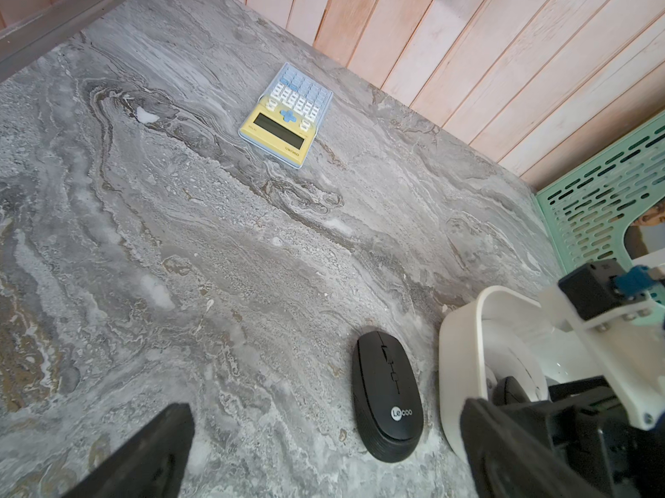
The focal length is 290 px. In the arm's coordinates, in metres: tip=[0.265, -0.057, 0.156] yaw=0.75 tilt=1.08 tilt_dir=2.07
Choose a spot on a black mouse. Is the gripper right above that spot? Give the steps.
Black mouse: at (383, 383)
Where the gripper would land: (244, 425)
Error right in the picture ≈ 0.105 m
Error up in the picture ≈ 0.029 m
Picture right, in the arm's axes = (cos(yaw), sin(yaw)) = (cos(0.75), sin(0.75)) = (0.732, 0.682)
Picture up, in the arm's axes = (-sin(yaw), cos(yaw)) = (-0.682, 0.732)
Move = error right · picture right + error up · picture up = 0.105 · (0.732, 0.682) + 0.029 · (-0.682, 0.732) = (0.057, 0.093) m
Goal = tip + move = (0.265, -0.057) + (0.057, 0.093) = (0.322, 0.036) m
Length of the move = √(0.057² + 0.093²) = 0.109 m
Lined up (within 0.02 m)? 0.109 ≥ 0.02, so no
